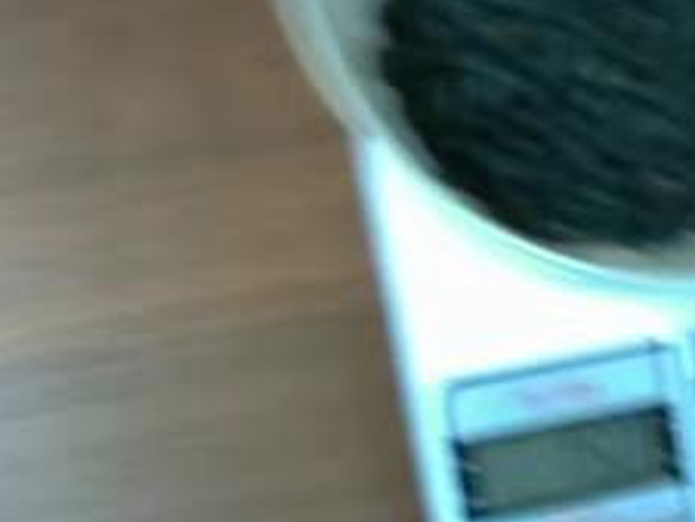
For this image, determine the depth of the spot at pixel [279, 41]. Round it.
Answer: Estimated at 33 cm.
Tell me which of the spot at pixel [217, 301] and the spot at pixel [560, 69] sits nearer to the lens.
Answer: It looks like the spot at pixel [560, 69] is nearer.
Is the distance from the camera to the spot at pixel [350, 47] greater than the distance to the spot at pixel [35, 174]?
Answer: no
60 cm — is the spot at pixel [162, 165] closer than that to the camera?
Answer: yes
The spot at pixel [279, 41] and the spot at pixel [560, 69]: distance? Round it.
Answer: Approximately 11 cm.
the depth at the spot at pixel [285, 393]? Round it.
Answer: Maybe 30 cm.
Using depth, how far is the spot at pixel [162, 165] from the spot at pixel [35, 174]? Round it.
Answer: approx 4 cm
How far from the spot at pixel [350, 47] is the spot at pixel [217, 301]? Round it.
Answer: I get 10 cm.
